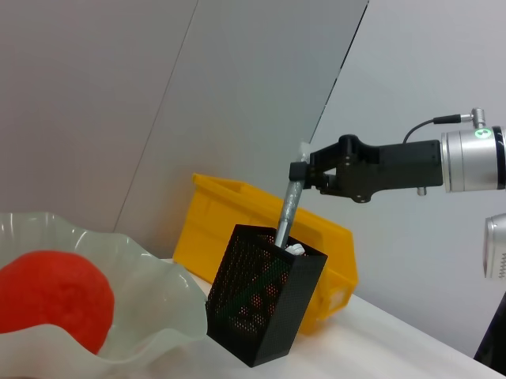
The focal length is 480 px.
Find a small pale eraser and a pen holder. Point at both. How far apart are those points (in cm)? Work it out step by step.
Small pale eraser: at (296, 249), depth ≈ 42.3 cm
Pen holder: at (264, 284), depth ≈ 43.2 cm
Offset across the image ≈ 4.3 cm
Depth offset = 43.2 − 42.3 = 0.9 cm
Distance = √(offset across the image² + depth offset²) = √(4.3² + 0.9²) = 4.4 cm
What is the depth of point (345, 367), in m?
0.513
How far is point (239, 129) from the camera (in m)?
0.715
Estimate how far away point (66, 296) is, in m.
0.313
